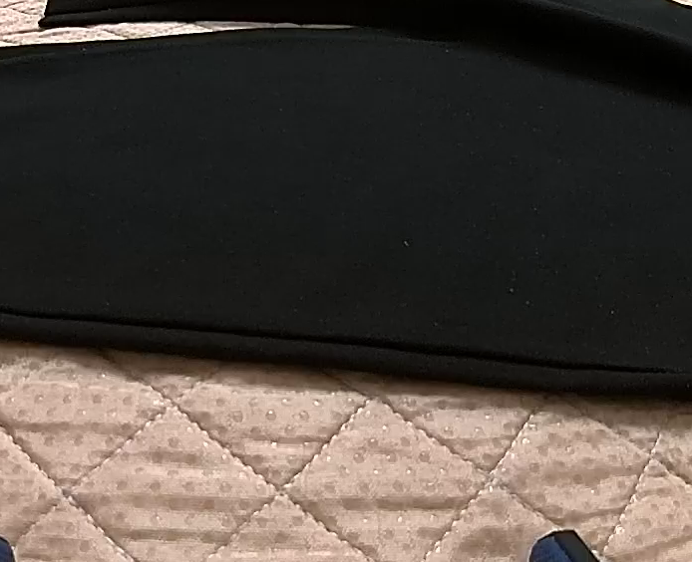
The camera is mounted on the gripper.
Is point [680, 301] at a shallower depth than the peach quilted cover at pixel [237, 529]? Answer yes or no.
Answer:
no
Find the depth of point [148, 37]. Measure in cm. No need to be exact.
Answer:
I'd say 25 cm.
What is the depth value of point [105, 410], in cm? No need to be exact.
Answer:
Point [105, 410] sits about 12 cm away.
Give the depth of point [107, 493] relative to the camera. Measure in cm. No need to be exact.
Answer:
The camera is 11 cm from point [107, 493].
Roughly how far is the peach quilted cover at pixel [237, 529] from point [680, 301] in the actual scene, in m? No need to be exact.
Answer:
About 0.14 m, straight-line.
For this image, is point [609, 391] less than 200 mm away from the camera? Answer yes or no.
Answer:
yes
